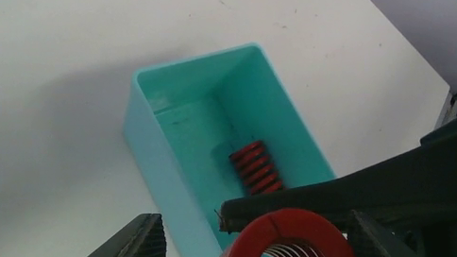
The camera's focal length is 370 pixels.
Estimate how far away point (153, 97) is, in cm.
26.9
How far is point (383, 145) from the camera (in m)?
0.420
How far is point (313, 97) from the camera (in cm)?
39.6
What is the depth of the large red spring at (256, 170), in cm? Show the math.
Physical size ≈ 2.8 cm
Edges: (242, 178), (273, 162)
Size in pixels = √((273 − 242)² + (178 − 162)²) = 35 px
Distance from the camera = focal length × physical size ÷ size in pixels = 370 × 2.8 ÷ 35 = 29.6 cm
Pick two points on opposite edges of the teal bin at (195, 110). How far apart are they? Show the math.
Physical size ≈ 11.7 cm
Edges: (150, 190), (293, 107)
Size in pixels = √((293 − 150)² + (190 − 107)²) = 165 px
